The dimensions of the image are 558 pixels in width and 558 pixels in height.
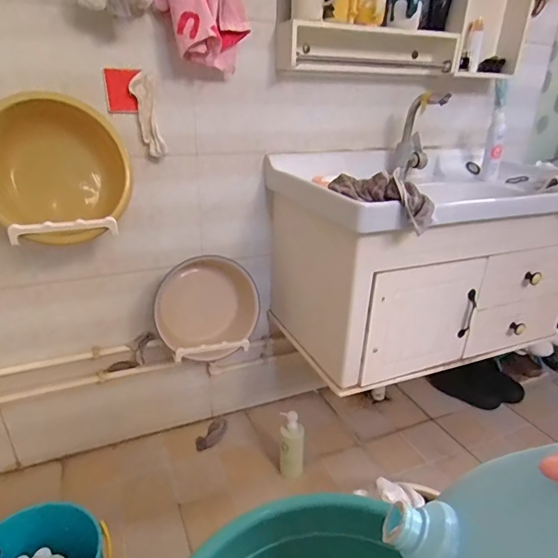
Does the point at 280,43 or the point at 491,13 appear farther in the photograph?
the point at 491,13

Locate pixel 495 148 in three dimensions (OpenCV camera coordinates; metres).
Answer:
(0.664, -0.397, 1.341)

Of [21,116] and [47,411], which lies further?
[47,411]

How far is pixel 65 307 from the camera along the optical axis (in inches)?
45.13

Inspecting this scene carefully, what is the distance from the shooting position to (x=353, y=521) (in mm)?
557

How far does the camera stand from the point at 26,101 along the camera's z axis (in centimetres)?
85.3

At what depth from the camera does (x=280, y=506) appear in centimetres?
55.1

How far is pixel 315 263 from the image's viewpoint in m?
1.091

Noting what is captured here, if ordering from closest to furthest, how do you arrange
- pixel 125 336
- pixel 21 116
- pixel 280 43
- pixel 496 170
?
pixel 21 116
pixel 280 43
pixel 125 336
pixel 496 170

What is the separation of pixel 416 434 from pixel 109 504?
0.992 metres

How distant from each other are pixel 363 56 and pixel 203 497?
4.205 feet

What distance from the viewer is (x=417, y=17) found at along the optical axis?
112.9 cm

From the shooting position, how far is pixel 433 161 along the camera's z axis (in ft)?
4.499

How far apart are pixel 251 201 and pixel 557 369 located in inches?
58.06

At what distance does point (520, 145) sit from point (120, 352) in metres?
1.481

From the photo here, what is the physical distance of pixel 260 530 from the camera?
532 mm

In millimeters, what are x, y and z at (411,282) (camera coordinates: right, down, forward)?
(307, 9, 989)

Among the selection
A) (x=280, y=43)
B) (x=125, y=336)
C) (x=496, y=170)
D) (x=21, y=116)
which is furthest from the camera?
(x=496, y=170)

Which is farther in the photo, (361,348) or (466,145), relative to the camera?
(466,145)

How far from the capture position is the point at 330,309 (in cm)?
104.5

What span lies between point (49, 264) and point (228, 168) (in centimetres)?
52.5

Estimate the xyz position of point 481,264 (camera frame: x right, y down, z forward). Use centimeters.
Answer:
(49.3, -3.3, 105.0)

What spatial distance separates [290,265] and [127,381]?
61.7 centimetres
